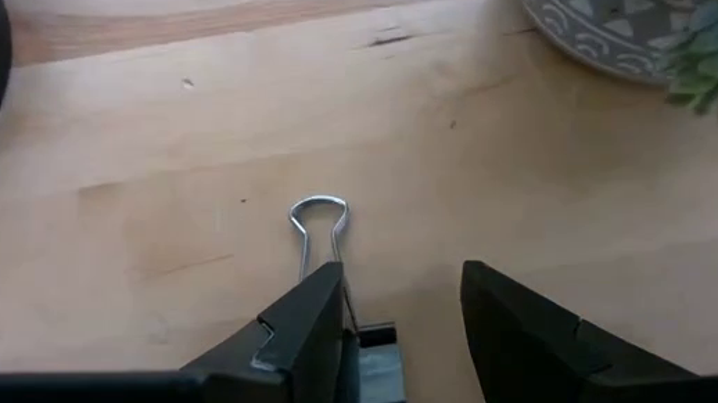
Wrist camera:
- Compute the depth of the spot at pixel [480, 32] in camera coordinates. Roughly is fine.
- 0.14 m
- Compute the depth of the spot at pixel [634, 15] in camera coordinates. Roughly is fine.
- 0.09 m
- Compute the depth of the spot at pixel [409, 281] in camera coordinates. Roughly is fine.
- 0.11 m
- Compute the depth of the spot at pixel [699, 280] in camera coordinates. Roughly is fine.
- 0.11 m
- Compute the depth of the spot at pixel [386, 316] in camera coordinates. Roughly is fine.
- 0.11 m
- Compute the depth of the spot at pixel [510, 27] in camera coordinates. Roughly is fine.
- 0.14 m
